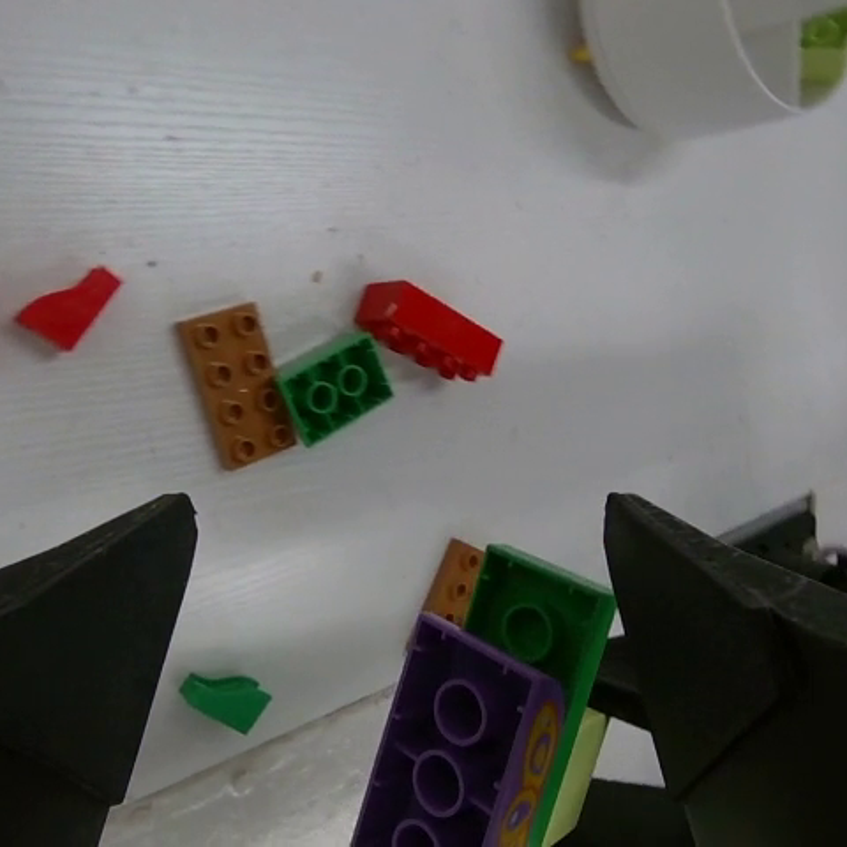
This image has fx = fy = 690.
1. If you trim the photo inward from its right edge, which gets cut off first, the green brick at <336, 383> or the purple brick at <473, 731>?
The purple brick
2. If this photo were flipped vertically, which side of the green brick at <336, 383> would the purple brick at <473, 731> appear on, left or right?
Right
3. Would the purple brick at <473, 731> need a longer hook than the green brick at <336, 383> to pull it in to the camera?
No
